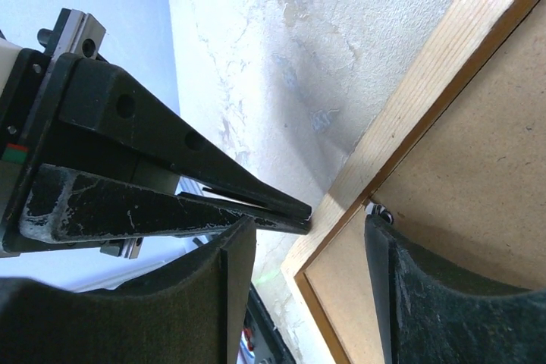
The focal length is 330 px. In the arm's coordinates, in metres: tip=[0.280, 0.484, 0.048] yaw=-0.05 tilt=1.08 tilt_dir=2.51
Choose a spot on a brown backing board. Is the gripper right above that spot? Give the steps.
Brown backing board: pixel (505, 193)
Where the gripper would land: (339, 212)
Gap right in the image ≈ 0.067 m
Gap up in the image ≈ 0.032 m
Image right, in the arm's axes = (cos(yaw), sin(yaw)) = (cos(-0.05), sin(-0.05)) = (0.999, -0.050)
Image up, in the arm's axes = (-sin(yaw), cos(yaw)) = (0.050, 0.999)
Move = gap right * image right + gap up * image up = 0.067 * (0.999, -0.050) + 0.032 * (0.050, 0.999) = (0.069, 0.029) m
Target = tip + move = (0.280, 0.484) + (0.069, 0.029) = (0.349, 0.513) m
Distance to move = sqrt(0.069^2 + 0.029^2) = 0.075 m
Lined up (within 0.02 m)? 0.075 >= 0.02, so no
